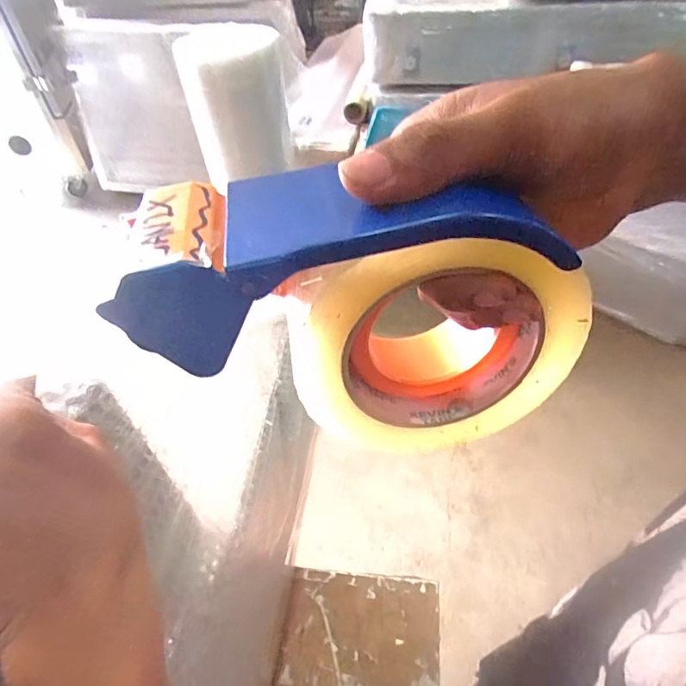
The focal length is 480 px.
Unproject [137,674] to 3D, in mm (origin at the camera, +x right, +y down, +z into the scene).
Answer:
(-80, 129, 189)

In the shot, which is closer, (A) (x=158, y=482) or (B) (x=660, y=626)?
(B) (x=660, y=626)

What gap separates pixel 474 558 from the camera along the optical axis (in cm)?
137.8

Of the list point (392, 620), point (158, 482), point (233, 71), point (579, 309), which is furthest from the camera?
point (233, 71)

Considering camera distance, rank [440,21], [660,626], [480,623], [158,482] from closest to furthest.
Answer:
1. [660,626]
2. [158,482]
3. [480,623]
4. [440,21]

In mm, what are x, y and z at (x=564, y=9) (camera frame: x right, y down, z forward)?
(824, -1237, 1801)

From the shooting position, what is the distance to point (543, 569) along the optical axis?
1.395 meters

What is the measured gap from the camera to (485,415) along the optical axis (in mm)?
214

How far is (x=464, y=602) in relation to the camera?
1326 mm

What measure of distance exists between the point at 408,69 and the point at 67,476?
2379 mm

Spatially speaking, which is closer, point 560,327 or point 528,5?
point 560,327

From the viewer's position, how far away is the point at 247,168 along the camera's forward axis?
1.903 meters

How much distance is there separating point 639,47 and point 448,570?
2.044m

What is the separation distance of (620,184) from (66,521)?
0.828ft

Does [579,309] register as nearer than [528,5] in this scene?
Yes

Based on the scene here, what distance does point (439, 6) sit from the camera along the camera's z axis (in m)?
1.826

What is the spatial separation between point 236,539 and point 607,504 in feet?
4.757

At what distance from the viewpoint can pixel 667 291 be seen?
1905 mm

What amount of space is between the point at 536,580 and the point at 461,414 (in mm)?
1415

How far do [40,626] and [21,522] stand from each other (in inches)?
1.68

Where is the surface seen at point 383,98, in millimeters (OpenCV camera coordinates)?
(193, -1176, 2334)

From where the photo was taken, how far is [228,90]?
1.528 m

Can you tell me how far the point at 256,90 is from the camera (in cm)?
153.9
